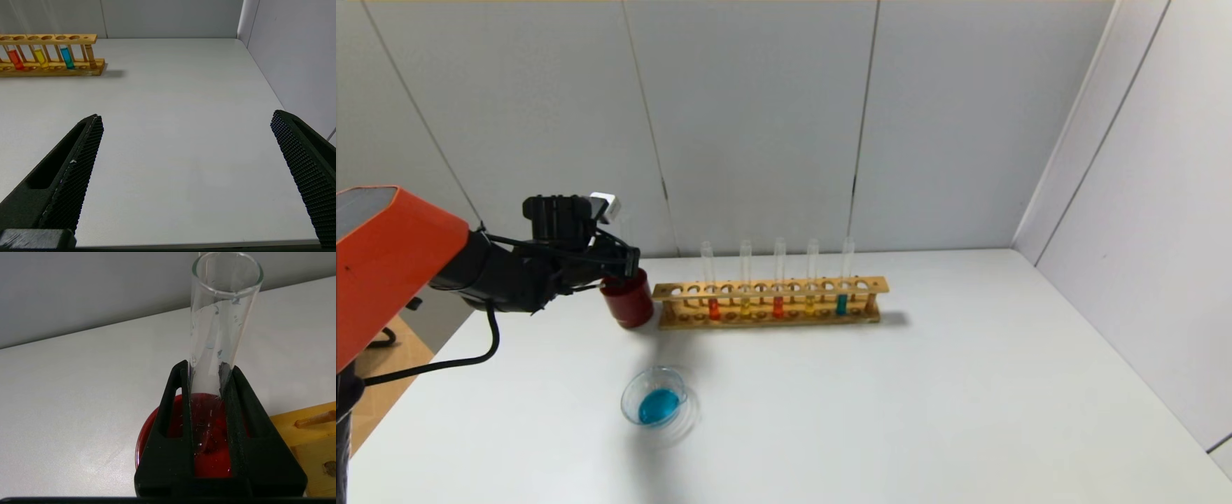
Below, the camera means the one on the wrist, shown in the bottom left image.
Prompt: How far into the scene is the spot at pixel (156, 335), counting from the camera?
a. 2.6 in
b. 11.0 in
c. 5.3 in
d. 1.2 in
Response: b

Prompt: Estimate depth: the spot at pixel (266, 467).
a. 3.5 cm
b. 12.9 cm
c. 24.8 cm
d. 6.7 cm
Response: d

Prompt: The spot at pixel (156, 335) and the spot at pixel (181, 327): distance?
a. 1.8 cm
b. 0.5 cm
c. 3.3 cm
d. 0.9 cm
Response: c

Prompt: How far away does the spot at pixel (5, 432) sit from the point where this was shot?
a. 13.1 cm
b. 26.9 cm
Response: b

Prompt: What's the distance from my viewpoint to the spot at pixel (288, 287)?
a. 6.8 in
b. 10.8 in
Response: b

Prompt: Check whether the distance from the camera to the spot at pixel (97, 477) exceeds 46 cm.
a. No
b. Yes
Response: a

